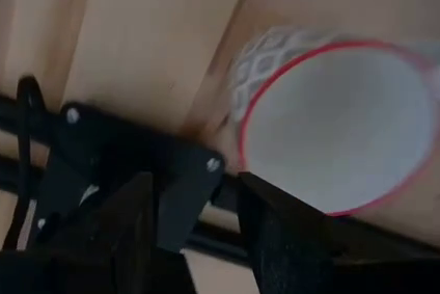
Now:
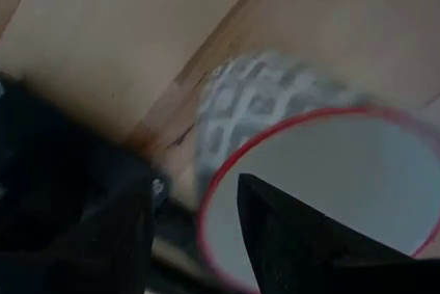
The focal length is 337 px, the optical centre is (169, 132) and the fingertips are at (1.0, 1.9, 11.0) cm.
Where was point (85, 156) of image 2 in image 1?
[151, 151]
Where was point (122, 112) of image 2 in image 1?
[172, 109]
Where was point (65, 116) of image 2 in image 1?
[129, 123]
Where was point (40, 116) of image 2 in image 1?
[110, 127]
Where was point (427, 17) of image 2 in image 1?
out of view
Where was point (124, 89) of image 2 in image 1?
[169, 91]
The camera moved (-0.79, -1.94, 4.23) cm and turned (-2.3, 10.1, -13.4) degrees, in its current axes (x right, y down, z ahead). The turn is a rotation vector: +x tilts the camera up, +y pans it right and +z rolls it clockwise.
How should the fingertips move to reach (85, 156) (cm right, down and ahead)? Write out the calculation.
Match in image 1: (151, 151)
Lens distortion: small
Without the rotation = (151, 151) rotated by (2.3, -10.1, 13.4) degrees = (88, 126)
Parallax in y = 126 − 156 = -30 px
Pixels from centre = 126 − 132 = -6 px
Depth = (focal length × move down − pixels from centre × move ahead) ÷ parallax = (337 × (-1.94) − (-6) × 4.23) ÷ (-30) = (-653.78 − (-25.38)) ÷ (-30) = -628.4 ÷ (-30) = 20.9 cm
Right of the camera = (x − centre x) × depth ÷ focal length = (85 − 169) × 20.9 ÷ 337 = -5.2 cm
Down from the camera = (y − centre y) × depth ÷ focal length = (156 − 132) × 20.9 ÷ 337 = 1.5 cm
Offset = (right, down, depth) − fingertips = (-5.2, 1.5, 20.9) − (1.0, 1.9, 11.0) = (-6.2, -0.4, 9.9) cm
Would the fingertips close on that exact spot? no
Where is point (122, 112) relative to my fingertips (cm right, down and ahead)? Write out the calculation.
Match in image 1: (172, 109)
Lens distortion: small
Without the rotation = (172, 109) rotated by (2.3, -10.1, 13.4) degrees = (119, 89)
Parallax in y = 89 − 112 = -23 px
Pixels from centre = 89 − 132 = -43 px
Depth = (focal length × move down − pixels from centre × move ahead) ÷ parallax = (337 × (-1.94) − (-43) × 4.23) ÷ (-23) = (-653.78 − (-181.89)) ÷ (-23) = -471.89 ÷ (-23) = 20.5 cm
Right of the camera = (x − centre x) × depth ÷ focal length = (122 − 169) × 20.5 ÷ 337 = -2.9 cm
Down from the camera = (y − centre y) × depth ÷ focal length = (112 − 132) × 20.5 ÷ 337 = -1.2 cm
Offset = (right, down, depth) − fingertips = (-2.9, -1.2, 20.5) − (1.0, 1.9, 11.0) = (-3.9, -3.1, 9.5) cm
Would the fingertips close on that exact spot? no
